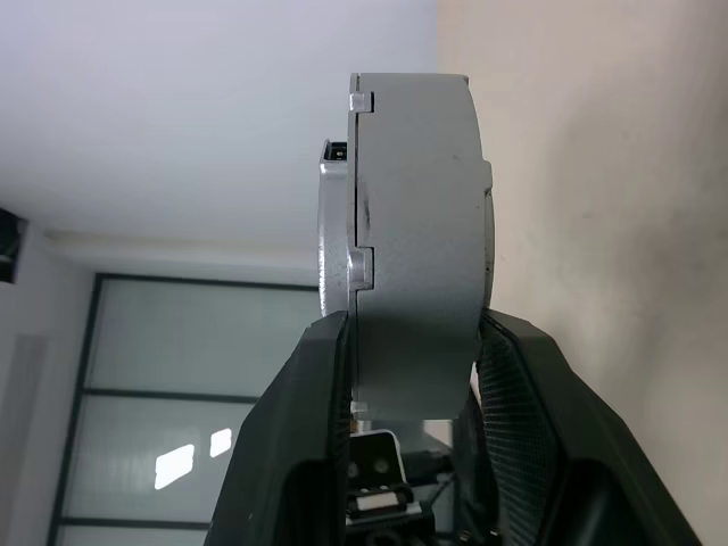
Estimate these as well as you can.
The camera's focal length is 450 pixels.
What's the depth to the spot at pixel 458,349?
0.091 metres from the camera.
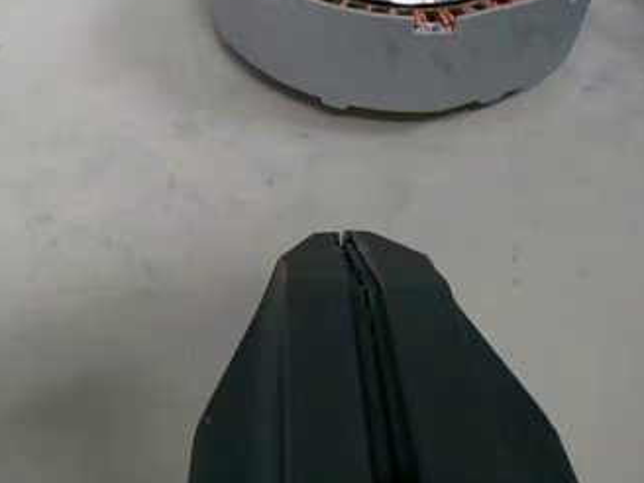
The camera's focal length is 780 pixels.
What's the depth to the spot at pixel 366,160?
0.159 metres from the camera.
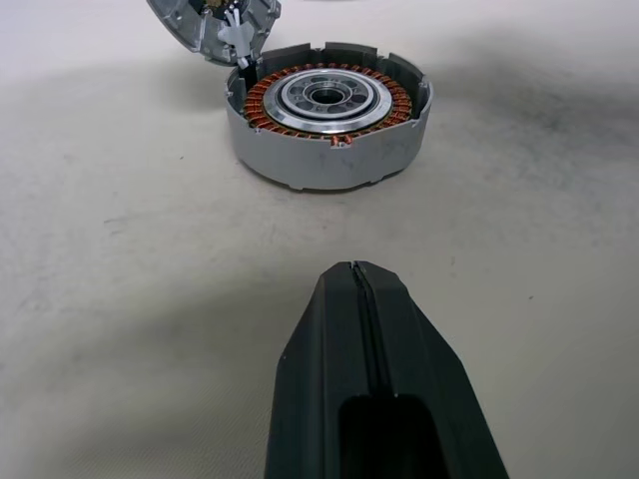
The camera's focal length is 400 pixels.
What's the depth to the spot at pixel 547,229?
0.150 metres from the camera.
